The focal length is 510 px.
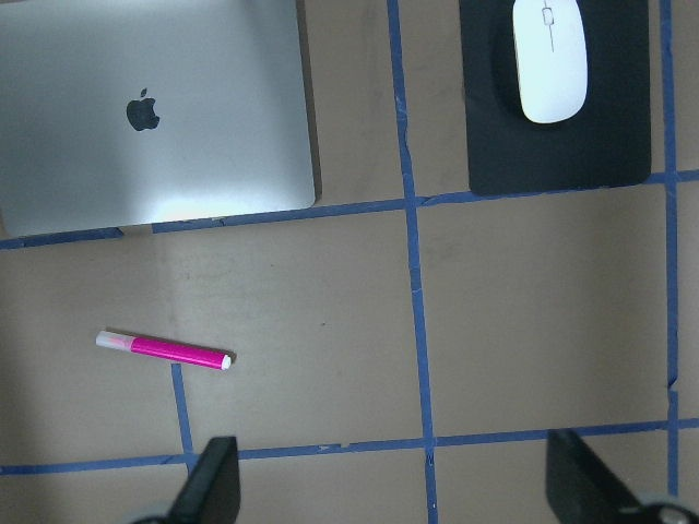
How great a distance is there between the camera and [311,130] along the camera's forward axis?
470 millimetres

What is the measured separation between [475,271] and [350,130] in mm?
178

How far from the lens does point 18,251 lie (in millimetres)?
505

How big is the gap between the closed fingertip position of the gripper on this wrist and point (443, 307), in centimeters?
34.1

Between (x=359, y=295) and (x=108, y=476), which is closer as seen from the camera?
(x=359, y=295)

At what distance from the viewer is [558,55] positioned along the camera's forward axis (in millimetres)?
433

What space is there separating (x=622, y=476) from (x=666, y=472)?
0.044 m

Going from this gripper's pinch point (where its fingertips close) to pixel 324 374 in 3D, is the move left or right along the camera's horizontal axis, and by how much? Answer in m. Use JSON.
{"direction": "left", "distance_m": 0.039}

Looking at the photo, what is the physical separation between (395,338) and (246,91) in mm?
273

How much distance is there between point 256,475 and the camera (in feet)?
1.729

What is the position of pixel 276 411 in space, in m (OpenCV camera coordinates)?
(-0.076, 0.151, 0.516)

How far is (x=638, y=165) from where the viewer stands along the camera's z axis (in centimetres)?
46.3

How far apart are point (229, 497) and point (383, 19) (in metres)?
0.431

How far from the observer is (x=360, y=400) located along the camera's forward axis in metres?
0.509

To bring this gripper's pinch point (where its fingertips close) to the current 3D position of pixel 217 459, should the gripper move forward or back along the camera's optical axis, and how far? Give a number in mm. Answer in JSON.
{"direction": "back", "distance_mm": 30}

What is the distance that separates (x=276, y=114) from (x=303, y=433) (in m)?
0.316

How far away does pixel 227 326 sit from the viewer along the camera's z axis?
1.659 ft

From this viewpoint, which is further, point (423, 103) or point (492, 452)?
point (492, 452)

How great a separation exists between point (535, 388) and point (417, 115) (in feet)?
0.943

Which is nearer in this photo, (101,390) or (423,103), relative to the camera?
(423,103)

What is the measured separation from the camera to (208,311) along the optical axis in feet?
1.655

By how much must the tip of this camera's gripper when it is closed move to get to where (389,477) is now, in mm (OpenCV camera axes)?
(27, 163, 360)

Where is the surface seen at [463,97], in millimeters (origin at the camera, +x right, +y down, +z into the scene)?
(102, -150, 463)

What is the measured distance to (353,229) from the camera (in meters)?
0.485

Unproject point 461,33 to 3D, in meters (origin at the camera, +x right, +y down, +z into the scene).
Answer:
(0.098, -0.205, 0.456)
